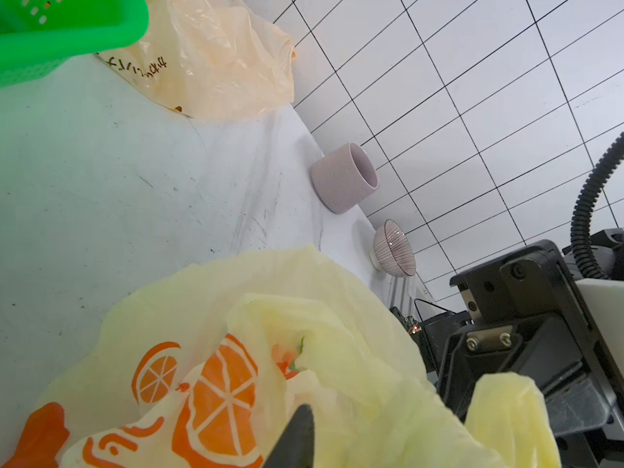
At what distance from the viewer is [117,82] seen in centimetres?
35.4

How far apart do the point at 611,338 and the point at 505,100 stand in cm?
56.1

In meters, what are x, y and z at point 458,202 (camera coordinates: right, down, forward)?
(0.326, -0.065, 0.675)

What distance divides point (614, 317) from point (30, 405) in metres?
0.313

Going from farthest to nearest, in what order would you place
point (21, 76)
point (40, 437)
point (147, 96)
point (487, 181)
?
point (487, 181) → point (147, 96) → point (21, 76) → point (40, 437)

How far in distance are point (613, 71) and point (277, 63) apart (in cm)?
57.5

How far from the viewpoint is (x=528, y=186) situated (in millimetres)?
612

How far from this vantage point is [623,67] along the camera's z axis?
48.0cm

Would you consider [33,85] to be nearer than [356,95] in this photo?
Yes

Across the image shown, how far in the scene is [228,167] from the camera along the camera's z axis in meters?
0.426

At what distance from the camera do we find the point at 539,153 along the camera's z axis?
58.0cm

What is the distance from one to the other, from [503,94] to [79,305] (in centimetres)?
66.9

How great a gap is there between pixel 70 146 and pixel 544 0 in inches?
26.48

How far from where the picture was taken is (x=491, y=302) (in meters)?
0.172

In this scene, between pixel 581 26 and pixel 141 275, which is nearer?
pixel 141 275

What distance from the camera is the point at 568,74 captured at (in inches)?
20.12

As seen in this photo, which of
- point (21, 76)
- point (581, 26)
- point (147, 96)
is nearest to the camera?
point (21, 76)

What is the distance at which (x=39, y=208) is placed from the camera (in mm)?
258

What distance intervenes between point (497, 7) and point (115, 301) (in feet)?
2.174

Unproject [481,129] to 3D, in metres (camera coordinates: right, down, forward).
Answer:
(0.336, -0.193, 0.597)

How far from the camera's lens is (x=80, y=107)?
314 mm

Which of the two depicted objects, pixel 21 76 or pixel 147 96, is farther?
pixel 147 96

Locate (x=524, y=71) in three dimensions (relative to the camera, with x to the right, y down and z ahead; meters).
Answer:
(0.383, -0.273, 0.534)
